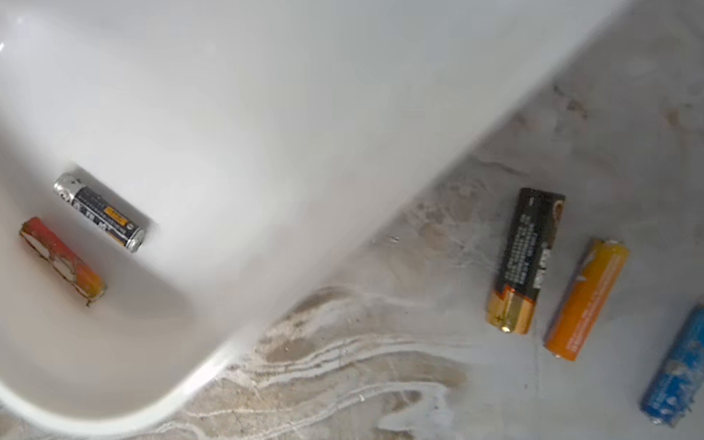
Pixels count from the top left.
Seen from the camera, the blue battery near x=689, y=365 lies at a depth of 21 centimetres.
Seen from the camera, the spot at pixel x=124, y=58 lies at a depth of 17 centimetres.
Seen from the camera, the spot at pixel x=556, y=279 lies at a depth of 22 centimetres.
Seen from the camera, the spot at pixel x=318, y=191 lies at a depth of 18 centimetres.
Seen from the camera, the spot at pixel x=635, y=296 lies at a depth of 22 centimetres.
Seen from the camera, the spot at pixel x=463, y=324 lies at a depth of 22 centimetres.
